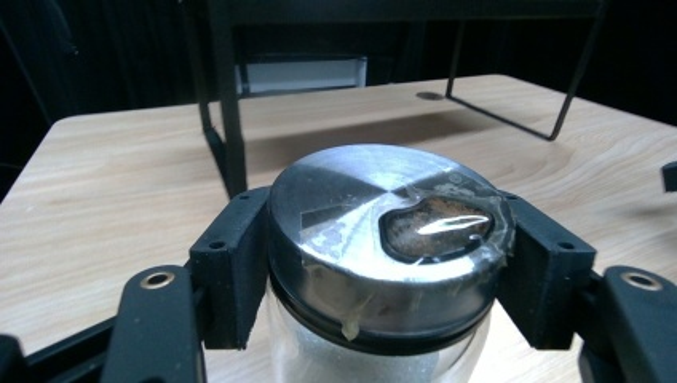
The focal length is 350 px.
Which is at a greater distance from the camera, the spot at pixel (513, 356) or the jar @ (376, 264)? spot at pixel (513, 356)
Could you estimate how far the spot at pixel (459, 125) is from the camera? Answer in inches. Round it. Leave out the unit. 17
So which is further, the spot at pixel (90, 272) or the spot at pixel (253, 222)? spot at pixel (90, 272)
